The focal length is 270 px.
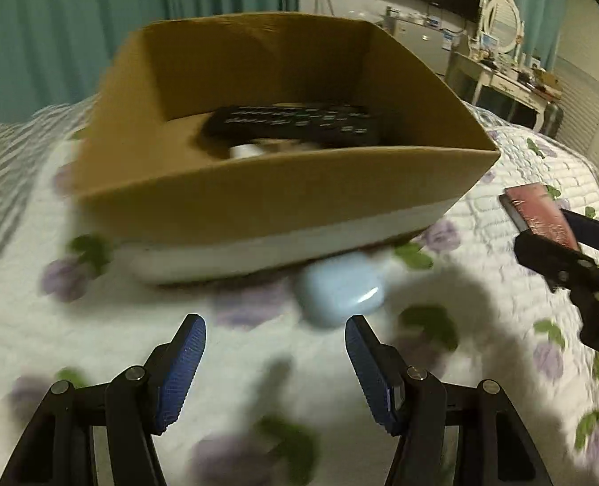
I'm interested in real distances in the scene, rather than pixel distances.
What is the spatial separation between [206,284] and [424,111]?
0.675ft

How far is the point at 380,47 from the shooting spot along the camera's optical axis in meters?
0.199

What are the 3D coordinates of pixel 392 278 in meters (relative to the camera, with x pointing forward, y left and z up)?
(0.192, -0.068, -0.025)

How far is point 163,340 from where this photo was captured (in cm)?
14.4

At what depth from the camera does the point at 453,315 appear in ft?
0.570

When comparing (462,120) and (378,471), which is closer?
(378,471)

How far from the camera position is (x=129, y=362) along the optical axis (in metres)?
0.129

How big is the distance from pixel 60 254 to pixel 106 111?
5.12 inches

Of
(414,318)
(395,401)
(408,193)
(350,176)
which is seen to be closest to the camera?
(395,401)

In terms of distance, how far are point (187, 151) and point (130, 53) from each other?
0.107 meters

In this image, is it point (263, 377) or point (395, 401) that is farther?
point (263, 377)

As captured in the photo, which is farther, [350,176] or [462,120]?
[462,120]

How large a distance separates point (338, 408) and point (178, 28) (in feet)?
0.972

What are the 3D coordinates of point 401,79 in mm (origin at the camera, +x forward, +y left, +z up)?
(191, -89, 138)

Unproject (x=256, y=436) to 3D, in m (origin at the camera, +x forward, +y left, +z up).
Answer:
(0.120, 0.021, -0.104)

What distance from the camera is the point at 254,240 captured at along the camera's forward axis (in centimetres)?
12.7

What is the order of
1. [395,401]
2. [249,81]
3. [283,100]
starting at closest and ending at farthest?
1. [395,401]
2. [249,81]
3. [283,100]

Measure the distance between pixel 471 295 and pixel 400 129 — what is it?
14.8cm

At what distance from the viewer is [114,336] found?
136 millimetres

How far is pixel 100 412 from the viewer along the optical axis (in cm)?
5.3

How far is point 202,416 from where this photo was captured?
0.122 m

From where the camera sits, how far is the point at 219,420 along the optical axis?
4.83 inches

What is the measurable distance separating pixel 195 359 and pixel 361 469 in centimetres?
11.1
